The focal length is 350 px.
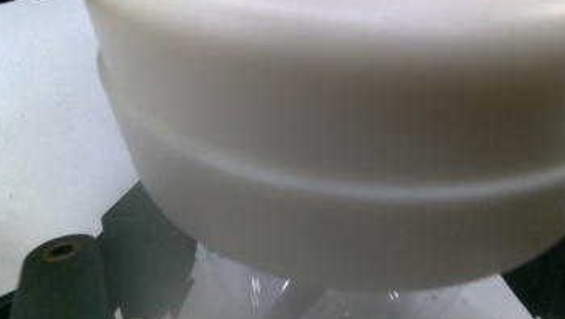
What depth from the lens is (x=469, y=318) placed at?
0.120 metres

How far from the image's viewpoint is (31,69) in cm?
25.2

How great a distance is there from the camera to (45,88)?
0.234m

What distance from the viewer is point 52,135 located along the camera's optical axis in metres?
0.199

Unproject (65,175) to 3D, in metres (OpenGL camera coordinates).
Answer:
(-0.106, -0.008, -0.176)

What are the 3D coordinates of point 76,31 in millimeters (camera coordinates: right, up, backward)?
(-173, 108, -299)

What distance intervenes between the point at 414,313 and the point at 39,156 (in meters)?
0.192

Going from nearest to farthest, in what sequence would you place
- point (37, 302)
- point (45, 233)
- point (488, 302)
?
point (37, 302) → point (488, 302) → point (45, 233)

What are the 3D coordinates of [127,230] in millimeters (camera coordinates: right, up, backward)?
(-29, -13, -67)

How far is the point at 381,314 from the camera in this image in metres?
0.122

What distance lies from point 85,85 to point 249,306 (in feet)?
0.622

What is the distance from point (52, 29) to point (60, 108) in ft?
0.432

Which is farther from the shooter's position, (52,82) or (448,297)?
(52,82)

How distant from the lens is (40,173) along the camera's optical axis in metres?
0.177

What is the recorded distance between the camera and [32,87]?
0.235 metres

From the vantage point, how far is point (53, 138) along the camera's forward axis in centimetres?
19.6

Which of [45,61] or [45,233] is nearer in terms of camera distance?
[45,233]

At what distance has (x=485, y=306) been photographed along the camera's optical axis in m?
0.122

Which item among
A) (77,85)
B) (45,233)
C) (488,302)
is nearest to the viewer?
(488,302)

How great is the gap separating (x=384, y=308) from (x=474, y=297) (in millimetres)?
34

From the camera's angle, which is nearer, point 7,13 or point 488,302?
point 488,302

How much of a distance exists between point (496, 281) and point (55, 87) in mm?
270
